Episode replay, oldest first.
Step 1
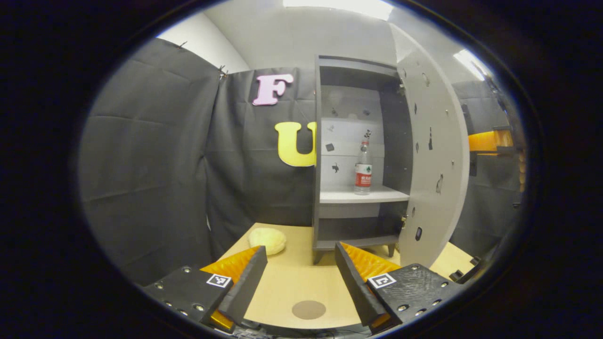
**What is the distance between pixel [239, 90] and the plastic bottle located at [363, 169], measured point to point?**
36 centimeters

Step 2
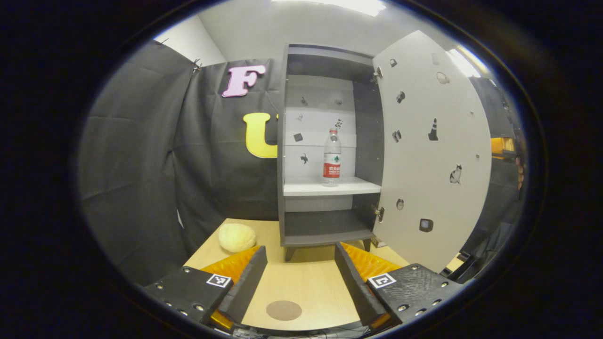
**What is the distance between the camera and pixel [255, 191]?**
31 centimeters

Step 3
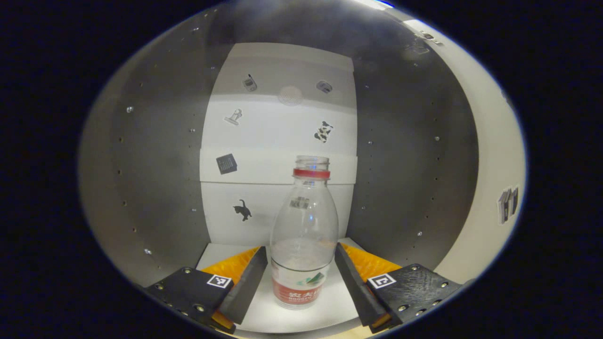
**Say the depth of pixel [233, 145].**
29 centimeters

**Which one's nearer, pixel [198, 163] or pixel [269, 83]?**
pixel [198, 163]

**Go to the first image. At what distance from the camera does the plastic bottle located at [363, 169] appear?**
17 centimeters

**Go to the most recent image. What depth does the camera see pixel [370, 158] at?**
32 centimeters

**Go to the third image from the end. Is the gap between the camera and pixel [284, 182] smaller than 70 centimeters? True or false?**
true

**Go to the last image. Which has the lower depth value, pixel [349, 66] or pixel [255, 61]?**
pixel [255, 61]

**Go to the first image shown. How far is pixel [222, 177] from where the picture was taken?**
33 centimeters

